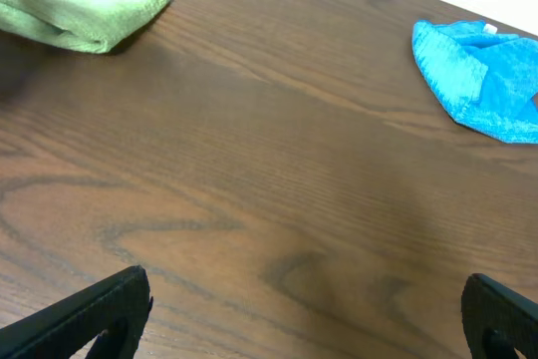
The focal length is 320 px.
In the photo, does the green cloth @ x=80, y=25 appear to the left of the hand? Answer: yep
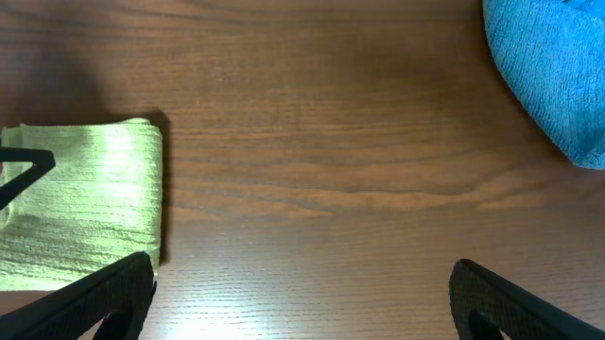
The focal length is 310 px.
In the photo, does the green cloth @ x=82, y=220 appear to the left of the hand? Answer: yep
